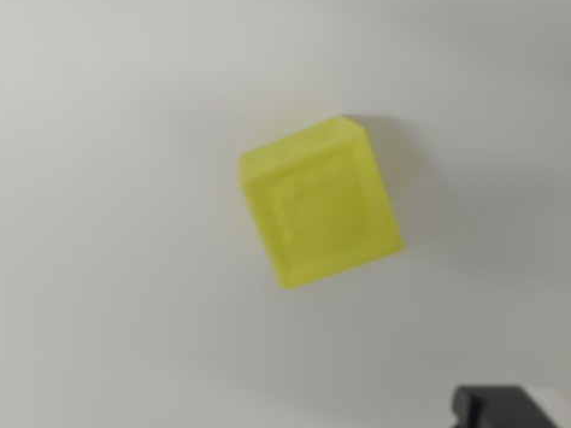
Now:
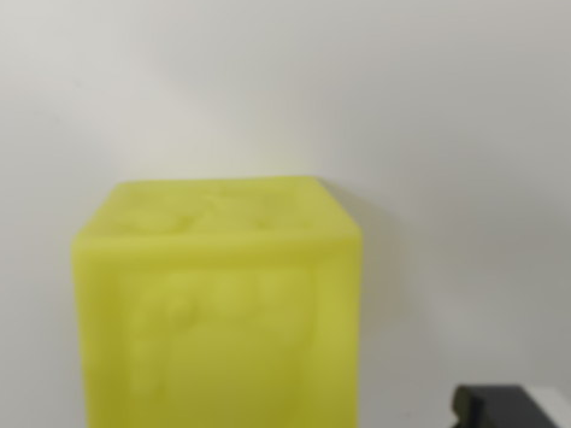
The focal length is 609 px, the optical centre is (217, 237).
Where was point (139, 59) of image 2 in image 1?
[230, 89]
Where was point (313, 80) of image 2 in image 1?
[322, 66]
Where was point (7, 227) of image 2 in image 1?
[190, 198]
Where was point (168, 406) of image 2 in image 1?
[303, 242]
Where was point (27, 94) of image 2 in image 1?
[181, 126]
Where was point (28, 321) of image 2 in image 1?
[215, 245]
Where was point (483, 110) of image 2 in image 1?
[419, 48]
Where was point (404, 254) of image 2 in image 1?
[404, 140]
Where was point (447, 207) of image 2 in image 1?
[419, 106]
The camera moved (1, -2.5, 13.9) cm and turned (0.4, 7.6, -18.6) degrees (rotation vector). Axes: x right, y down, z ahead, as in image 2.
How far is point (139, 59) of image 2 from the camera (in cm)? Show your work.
Match in image 1: (230, 89)
Lens distortion: small
Corrected for the turn = (230, 89) rotated by (-0.4, -7.6, 18.6) degrees = (196, 92)
Shift in x = 196 - 139 = 57 px
Pixels from centre = 196 - 217 = -21 px
Depth = (focal length * move right - pixels from centre * move ahead) / shift = (609 * 1 - (-21) * 13.9) / 57 = (609 - (-291.9)) / 57 = 900.9 / 57 = 15.8 cm
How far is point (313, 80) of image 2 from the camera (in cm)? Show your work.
Match in image 1: (322, 66)
Lens distortion: small
Corrected for the turn = (322, 66) rotated by (-0.4, -7.6, 18.6) degrees = (289, 102)
Shift in x = 289 - 313 = -24 px
Pixels from centre = 289 - 217 = 72 px
Depth = (focal length * move right - pixels from centre * move ahead) / shift = (609 * 1 - 72 * 13.9) / (-24) = (609 - 1000.8) / (-24) = -391.8 / (-24) = 16.3 cm
